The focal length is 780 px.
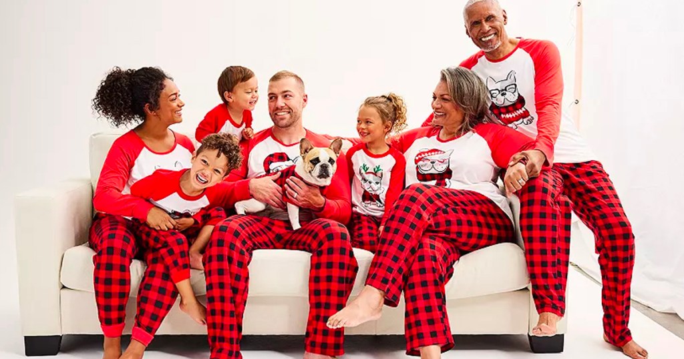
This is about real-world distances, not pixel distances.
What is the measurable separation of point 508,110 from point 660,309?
1.25 m

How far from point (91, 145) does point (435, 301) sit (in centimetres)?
159

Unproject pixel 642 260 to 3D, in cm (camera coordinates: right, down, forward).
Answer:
(143, 39, 374)

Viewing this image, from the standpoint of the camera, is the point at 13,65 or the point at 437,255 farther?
the point at 13,65

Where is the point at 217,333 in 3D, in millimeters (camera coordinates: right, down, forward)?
(-406, 502, 2559)

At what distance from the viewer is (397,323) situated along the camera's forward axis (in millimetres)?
2787

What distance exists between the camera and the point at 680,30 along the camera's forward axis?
3414 millimetres

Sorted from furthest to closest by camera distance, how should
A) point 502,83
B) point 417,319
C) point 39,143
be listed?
point 39,143
point 502,83
point 417,319

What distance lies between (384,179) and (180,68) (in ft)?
6.17

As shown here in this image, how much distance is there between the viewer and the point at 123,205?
2705 millimetres

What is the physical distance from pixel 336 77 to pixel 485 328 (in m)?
2.05

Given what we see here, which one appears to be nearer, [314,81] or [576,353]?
[576,353]

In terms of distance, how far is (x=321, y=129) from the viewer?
14.6 feet

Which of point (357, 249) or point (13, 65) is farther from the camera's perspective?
point (13, 65)

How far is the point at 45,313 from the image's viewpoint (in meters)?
2.72

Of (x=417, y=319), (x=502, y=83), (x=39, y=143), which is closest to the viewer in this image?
(x=417, y=319)

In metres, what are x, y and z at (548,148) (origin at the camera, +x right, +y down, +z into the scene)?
(0.72, -0.11, 2.73)

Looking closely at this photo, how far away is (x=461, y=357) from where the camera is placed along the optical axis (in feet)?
9.12

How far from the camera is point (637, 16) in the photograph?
3773 mm

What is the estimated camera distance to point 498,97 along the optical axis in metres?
2.96

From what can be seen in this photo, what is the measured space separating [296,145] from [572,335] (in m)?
1.30

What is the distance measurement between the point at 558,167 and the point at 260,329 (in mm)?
1251

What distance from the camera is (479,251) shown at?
2.74m
